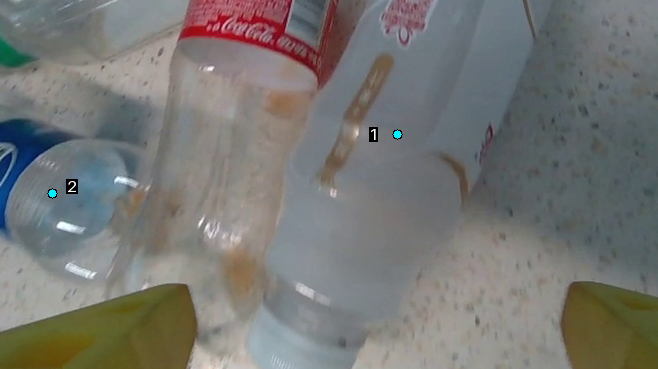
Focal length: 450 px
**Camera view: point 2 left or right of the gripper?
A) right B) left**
B

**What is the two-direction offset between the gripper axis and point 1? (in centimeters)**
Right 0.7 cm; up 1.2 cm.

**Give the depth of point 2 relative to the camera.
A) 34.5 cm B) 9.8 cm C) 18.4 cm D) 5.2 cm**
C

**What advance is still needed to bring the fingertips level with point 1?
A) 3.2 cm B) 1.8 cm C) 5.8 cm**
C

